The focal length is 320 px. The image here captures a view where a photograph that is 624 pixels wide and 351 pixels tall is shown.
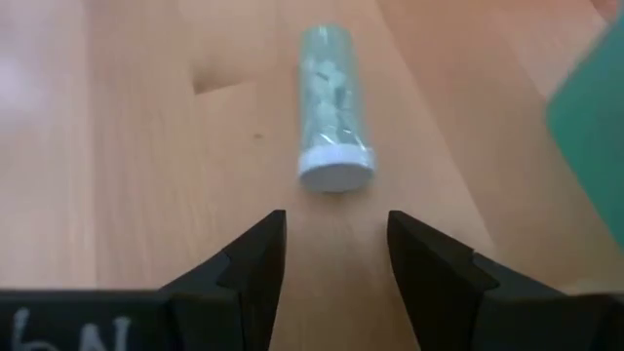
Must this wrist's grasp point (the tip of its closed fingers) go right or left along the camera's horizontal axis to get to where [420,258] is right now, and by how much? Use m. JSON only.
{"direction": "right", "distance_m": 0.018}

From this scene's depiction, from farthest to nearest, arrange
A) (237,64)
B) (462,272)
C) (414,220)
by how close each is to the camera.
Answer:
(237,64), (414,220), (462,272)

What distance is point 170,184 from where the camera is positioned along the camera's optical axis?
127 millimetres

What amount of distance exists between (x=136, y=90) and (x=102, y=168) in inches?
1.55

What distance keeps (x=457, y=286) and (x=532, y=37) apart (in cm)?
13.9

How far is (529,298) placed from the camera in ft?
0.177

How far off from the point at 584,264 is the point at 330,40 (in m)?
0.124

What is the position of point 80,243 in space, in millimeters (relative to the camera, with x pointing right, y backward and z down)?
(-88, -120, 26)

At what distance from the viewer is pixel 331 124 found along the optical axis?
0.108m

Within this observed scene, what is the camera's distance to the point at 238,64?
0.148m

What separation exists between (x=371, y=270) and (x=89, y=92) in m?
0.148

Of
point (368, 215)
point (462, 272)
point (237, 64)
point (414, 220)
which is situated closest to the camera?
point (462, 272)

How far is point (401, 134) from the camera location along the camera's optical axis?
0.132 metres

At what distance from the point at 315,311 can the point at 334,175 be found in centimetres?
4.7

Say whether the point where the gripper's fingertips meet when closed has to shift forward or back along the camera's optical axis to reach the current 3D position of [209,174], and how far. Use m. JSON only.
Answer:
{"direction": "forward", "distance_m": 0.019}

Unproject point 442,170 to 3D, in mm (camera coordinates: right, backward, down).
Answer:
(51, -125, -2)

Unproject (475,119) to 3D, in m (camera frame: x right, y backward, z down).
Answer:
(0.069, -0.133, -0.023)

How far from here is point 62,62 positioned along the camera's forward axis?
153 millimetres

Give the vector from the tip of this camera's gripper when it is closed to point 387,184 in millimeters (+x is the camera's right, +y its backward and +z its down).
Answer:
(19, -15, -15)

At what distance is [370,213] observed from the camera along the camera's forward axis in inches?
4.72

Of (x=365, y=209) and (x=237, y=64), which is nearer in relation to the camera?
(x=365, y=209)

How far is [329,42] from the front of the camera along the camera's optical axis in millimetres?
127

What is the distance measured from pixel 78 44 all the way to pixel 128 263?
11.7cm

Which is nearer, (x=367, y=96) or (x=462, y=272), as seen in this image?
(x=462, y=272)

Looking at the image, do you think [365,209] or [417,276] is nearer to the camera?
[417,276]

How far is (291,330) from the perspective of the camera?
0.106m

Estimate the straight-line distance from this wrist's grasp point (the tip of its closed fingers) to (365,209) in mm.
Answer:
16
